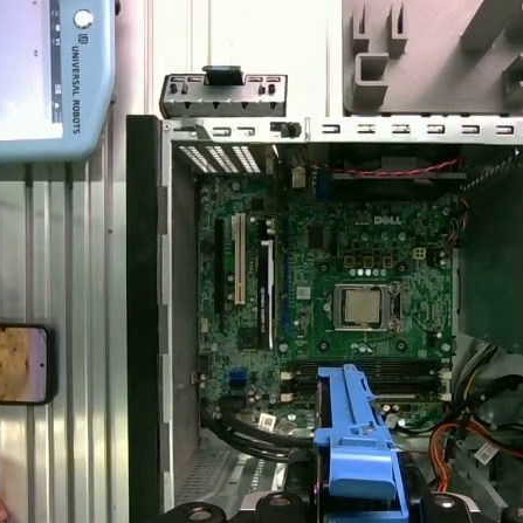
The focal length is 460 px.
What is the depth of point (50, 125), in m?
0.418
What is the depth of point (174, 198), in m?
0.316
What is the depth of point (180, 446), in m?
0.389
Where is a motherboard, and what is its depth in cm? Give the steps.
Pixel: (316, 277)
Edge pixels: (199, 301), (452, 301)
Apparent span = 452 − 199 = 253 px
Real span ≈ 24.2 cm
Depth = focal length × real span / apparent span = 460 × 24.2 / 253 = 44.0 cm
